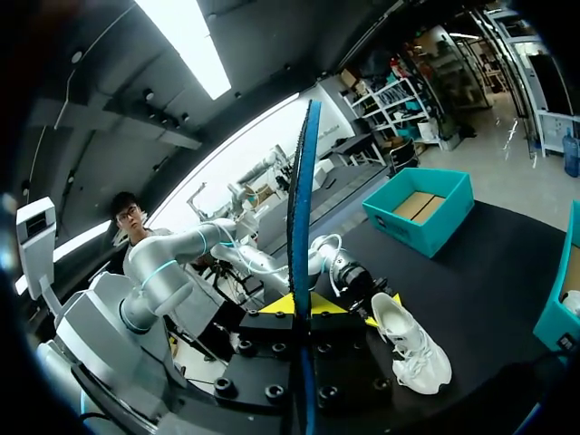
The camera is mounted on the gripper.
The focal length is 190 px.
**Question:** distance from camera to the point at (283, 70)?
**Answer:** Approximately 12.4 ft

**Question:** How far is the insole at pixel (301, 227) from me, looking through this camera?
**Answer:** Approximately 0.3 ft

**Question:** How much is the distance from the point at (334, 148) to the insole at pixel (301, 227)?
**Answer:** Approximately 15.4 ft

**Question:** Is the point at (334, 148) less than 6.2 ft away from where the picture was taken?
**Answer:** No

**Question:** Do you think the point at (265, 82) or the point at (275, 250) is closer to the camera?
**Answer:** The point at (275, 250)

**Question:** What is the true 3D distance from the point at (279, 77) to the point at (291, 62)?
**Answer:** Approximately 1.8 ft

